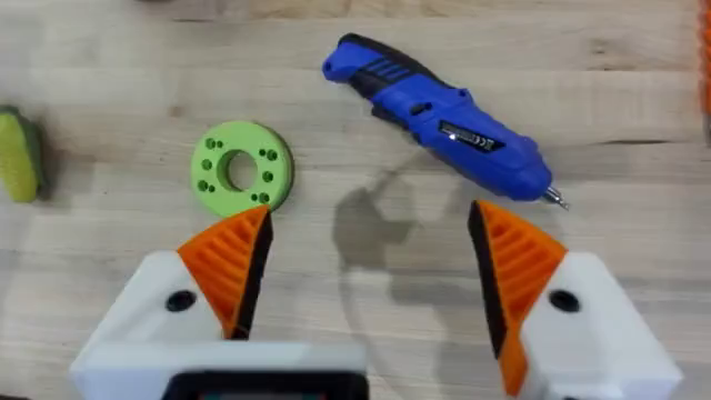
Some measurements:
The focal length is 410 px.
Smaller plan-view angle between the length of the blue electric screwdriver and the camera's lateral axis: 35°
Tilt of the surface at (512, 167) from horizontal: 9°
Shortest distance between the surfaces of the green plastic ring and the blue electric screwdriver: 6.6 centimetres
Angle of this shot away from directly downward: 8°
